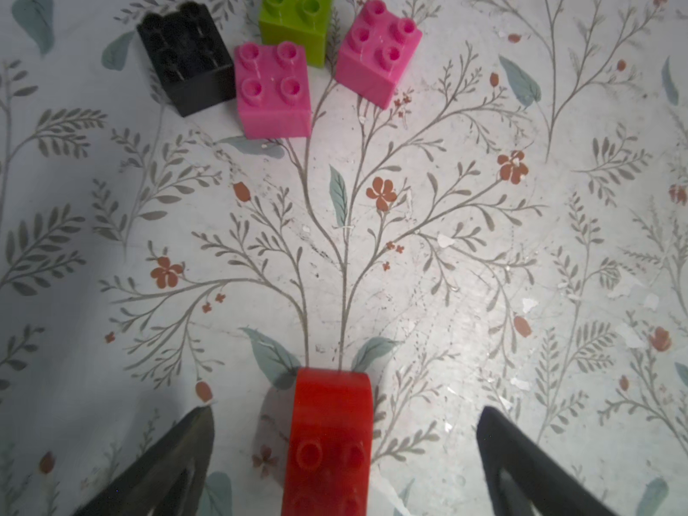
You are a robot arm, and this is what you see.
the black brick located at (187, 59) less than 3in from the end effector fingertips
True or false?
false
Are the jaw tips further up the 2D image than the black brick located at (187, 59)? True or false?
false
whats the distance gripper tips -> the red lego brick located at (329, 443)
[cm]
around 1.9cm
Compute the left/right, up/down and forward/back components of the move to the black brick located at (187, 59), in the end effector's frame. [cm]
6.7cm to the left / 10.3cm up / 8.6cm forward
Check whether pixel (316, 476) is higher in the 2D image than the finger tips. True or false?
false
